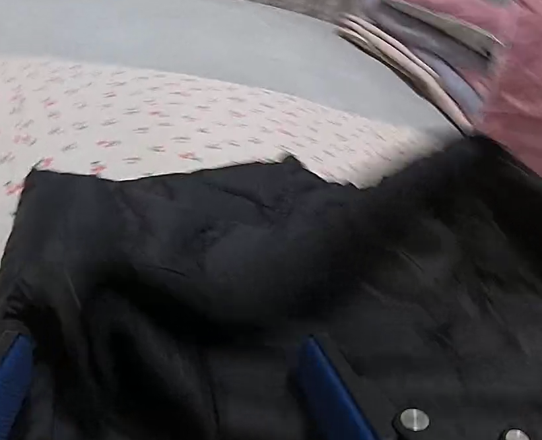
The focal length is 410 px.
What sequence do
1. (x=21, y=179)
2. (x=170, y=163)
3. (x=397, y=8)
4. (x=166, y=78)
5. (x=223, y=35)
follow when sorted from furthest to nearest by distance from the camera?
(x=397, y=8), (x=223, y=35), (x=166, y=78), (x=170, y=163), (x=21, y=179)

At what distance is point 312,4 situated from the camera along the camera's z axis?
7.192ft

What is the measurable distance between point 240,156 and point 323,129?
16.6 cm

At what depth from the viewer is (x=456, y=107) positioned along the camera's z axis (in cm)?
83.9

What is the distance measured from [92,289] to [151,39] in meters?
0.577

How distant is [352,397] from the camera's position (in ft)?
0.280

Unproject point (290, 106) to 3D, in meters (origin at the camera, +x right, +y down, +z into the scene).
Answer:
(0.031, -0.149, 0.527)

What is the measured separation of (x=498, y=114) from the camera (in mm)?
603

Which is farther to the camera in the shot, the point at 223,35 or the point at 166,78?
the point at 223,35

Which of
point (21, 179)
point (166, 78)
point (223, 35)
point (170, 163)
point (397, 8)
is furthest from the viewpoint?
point (397, 8)

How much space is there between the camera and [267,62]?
66.5cm

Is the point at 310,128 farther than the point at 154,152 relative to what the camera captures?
Yes

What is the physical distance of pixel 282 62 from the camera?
27.48 inches

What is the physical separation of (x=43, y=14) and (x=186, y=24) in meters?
0.272

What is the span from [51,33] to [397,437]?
633 millimetres

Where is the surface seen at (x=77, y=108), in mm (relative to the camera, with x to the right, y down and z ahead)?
(-180, -111, 348)

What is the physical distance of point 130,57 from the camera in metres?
0.493

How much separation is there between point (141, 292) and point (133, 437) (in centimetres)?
5.2

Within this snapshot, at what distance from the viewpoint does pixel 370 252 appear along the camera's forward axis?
6.62 inches

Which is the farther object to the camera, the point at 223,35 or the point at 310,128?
the point at 223,35

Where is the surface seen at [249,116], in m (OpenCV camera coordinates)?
(-0.021, -0.118, 0.458)

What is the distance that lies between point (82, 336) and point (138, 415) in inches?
1.47

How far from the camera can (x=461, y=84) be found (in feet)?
2.725
